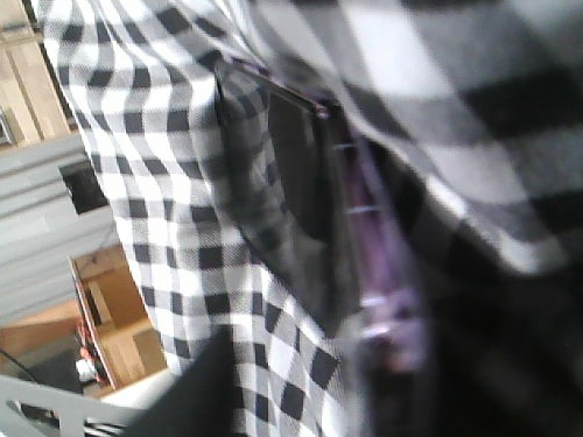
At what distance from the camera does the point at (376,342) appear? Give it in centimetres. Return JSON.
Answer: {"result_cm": 10.0}
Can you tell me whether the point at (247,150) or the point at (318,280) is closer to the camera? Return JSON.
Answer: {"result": "point at (318,280)"}
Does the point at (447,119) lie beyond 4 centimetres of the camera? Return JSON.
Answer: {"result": true}
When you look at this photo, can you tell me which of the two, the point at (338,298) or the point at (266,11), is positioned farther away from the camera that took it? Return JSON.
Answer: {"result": "point at (338,298)"}
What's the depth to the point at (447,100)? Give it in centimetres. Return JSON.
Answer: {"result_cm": 6.9}
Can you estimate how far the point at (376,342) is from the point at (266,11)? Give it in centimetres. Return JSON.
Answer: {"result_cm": 5.8}
